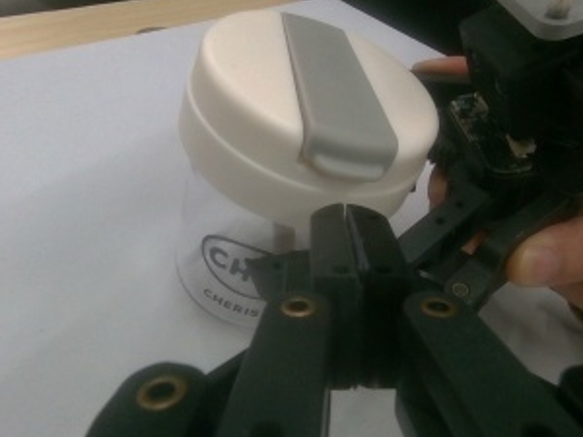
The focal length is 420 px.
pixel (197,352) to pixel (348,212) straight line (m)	0.116
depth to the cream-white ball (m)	cream-white ball not found
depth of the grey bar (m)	0.109
